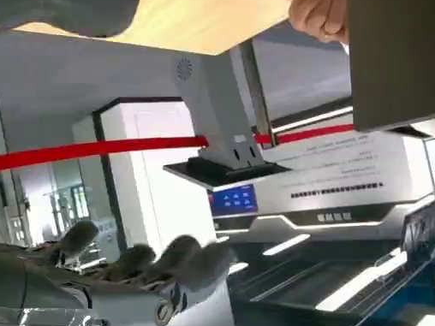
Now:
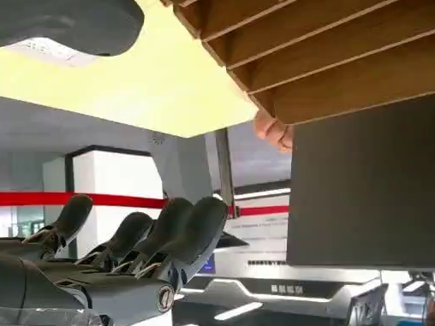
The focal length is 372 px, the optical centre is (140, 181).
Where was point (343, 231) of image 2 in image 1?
[419, 79]
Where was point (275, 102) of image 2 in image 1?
out of view
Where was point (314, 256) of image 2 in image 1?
[384, 115]
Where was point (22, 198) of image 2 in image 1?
[54, 153]
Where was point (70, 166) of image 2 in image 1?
[99, 122]
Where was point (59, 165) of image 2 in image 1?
[88, 123]
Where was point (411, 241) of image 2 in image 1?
out of view
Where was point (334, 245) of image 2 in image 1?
[408, 97]
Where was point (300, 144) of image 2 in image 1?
out of view
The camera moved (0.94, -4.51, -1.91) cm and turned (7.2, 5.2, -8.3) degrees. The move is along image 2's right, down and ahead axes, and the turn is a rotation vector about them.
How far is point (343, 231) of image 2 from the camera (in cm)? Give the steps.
Match in image 1: (419, 79)
Lens distortion: small
Corrected for the turn = (419, 79) rotated by (-7.2, -5.2, 8.3) degrees = (372, 168)
Shift in y = 168 - 231 = -63 px
Pixels from centre = 168 - 181 = -13 px
Depth = (focal length * move down - pixels from centre * move ahead) / shift = (372 * (-4.51) - (-13) * (-1.91)) / (-63) = (-1677.72 - 24.83) / (-63) = -1702.55 / (-63) = 27.0 cm
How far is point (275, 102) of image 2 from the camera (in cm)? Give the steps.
Match in image 1: out of view, so can't triangulate
Estimated depth ≈ 25.0 cm
